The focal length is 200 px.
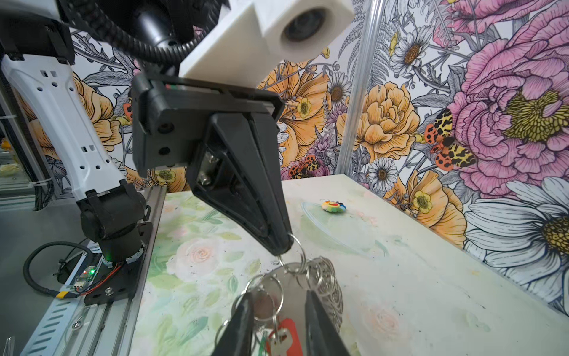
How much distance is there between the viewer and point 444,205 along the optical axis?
0.562 meters

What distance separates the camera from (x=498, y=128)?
1.466ft

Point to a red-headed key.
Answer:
(283,336)

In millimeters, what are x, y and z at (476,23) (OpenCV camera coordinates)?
(461, -362, 467)

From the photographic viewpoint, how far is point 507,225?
44.6 centimetres

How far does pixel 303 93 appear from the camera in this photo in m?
0.728

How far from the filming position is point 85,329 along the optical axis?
29.5cm

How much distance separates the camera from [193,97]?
4.13 inches

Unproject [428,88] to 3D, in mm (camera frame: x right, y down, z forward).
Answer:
(432, -270, 574)

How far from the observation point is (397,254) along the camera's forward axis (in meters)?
0.472

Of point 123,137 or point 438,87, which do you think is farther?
point 123,137

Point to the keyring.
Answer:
(303,263)

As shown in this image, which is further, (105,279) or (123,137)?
(123,137)

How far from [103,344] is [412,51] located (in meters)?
0.942

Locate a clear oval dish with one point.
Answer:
(354, 235)

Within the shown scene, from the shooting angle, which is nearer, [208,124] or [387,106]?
[208,124]

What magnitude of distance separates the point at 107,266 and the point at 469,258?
79.1cm

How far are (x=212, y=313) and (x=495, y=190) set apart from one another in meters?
0.653

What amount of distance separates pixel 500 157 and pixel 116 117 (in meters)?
0.975

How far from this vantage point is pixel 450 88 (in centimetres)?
52.3
